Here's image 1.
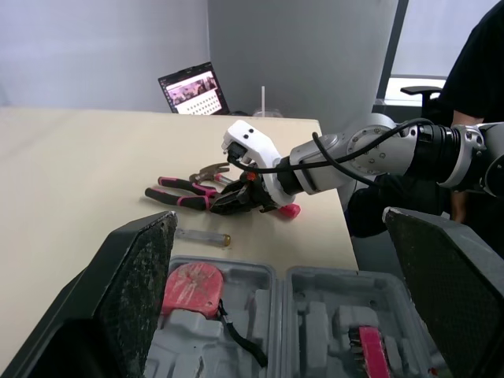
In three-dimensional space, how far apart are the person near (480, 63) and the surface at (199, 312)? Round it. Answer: Around 96 centimeters.
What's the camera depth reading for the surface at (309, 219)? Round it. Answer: Around 41 centimeters.
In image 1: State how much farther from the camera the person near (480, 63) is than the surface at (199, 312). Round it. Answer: Around 54 centimeters.
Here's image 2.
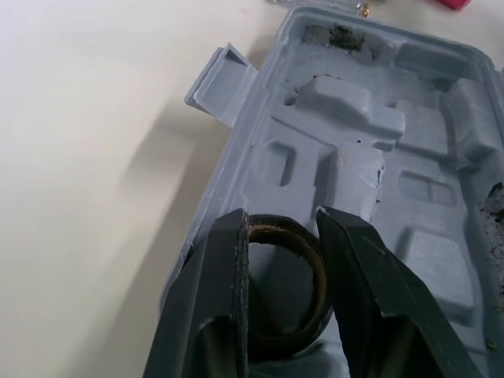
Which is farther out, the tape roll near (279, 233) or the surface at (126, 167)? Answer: The surface at (126, 167).
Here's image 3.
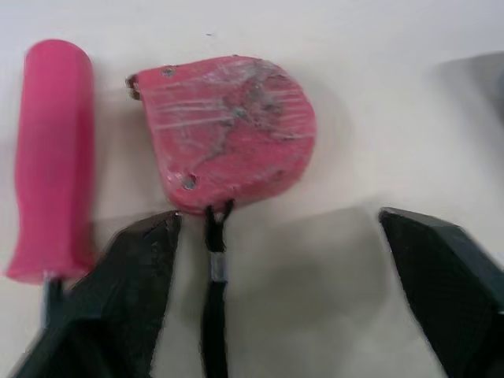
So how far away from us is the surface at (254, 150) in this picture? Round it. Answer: Around 10 centimeters.
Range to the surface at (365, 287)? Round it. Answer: Around 10 centimeters.
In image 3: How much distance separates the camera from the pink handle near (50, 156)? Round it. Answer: Around 10 centimeters.
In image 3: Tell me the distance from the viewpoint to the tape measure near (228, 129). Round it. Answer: Around 10 centimeters.
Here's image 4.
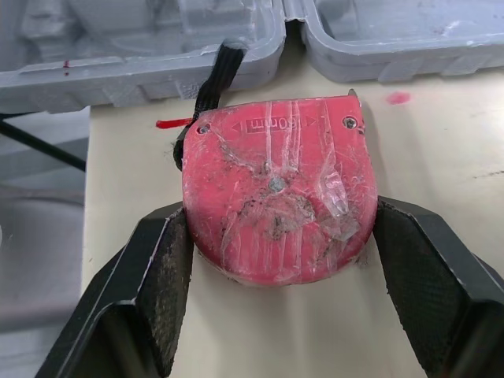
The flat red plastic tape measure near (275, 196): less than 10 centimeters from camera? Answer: Yes.
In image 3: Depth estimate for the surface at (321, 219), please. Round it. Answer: Around 11 centimeters.
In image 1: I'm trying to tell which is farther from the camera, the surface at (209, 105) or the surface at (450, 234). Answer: The surface at (209, 105).
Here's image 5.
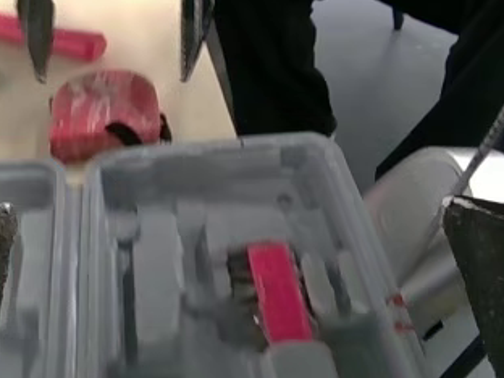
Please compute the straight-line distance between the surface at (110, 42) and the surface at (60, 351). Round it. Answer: Around 22 centimeters.
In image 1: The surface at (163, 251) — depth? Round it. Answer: Around 9 centimeters.
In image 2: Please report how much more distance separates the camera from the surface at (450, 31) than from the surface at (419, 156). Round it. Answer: Around 9 centimeters.
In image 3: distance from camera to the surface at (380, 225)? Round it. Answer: Around 11 centimeters.
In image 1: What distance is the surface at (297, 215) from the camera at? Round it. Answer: Around 42 centimeters.
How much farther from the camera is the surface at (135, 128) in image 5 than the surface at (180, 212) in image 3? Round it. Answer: 20 centimeters.
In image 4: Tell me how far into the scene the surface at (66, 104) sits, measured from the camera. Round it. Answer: Around 11 centimeters.
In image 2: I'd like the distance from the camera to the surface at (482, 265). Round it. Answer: Around 12 centimeters.
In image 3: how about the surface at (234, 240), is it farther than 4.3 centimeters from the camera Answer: Yes.
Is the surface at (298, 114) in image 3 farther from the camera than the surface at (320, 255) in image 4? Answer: Yes.
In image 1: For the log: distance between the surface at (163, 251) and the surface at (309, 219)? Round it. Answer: Around 33 centimeters.
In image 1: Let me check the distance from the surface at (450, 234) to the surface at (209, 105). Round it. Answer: Around 101 centimeters.
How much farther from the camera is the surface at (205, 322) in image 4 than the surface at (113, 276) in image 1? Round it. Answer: 3 centimeters.
